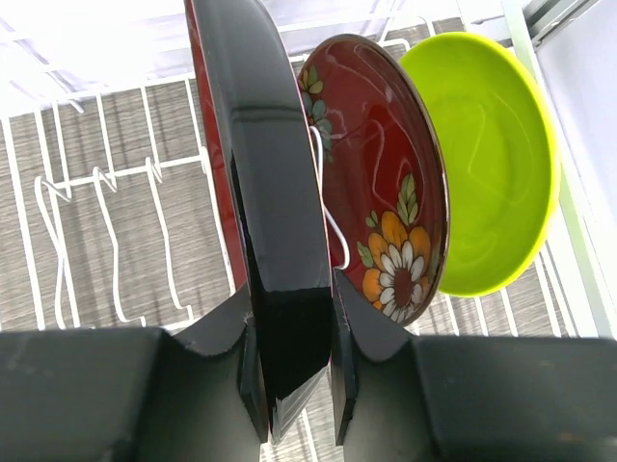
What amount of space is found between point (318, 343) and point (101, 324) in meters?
0.228

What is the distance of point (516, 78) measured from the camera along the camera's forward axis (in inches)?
7.15

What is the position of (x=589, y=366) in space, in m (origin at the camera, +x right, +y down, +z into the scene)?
(0.024, 0.012, 0.032)

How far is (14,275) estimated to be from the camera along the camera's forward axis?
0.868 feet

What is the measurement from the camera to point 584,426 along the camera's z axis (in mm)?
29

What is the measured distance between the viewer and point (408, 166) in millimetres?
171

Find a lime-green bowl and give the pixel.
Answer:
(492, 164)

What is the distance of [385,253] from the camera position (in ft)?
0.629

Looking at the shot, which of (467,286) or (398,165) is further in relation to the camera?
(467,286)

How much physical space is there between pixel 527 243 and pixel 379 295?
0.078 metres

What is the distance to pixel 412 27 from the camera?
316 mm

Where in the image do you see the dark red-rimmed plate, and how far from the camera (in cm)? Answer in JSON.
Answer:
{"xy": [261, 144], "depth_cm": 9.1}

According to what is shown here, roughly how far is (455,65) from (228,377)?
209 millimetres

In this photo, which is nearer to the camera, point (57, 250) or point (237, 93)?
point (237, 93)

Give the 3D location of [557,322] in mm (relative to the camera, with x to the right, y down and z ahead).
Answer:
(204, 76, 307)

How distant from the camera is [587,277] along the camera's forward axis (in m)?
0.299

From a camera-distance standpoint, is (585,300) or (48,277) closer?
(48,277)

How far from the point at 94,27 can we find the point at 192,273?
0.167 metres

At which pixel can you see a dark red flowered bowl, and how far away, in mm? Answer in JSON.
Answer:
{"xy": [386, 173], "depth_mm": 184}

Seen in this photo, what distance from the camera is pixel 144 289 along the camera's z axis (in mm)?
273
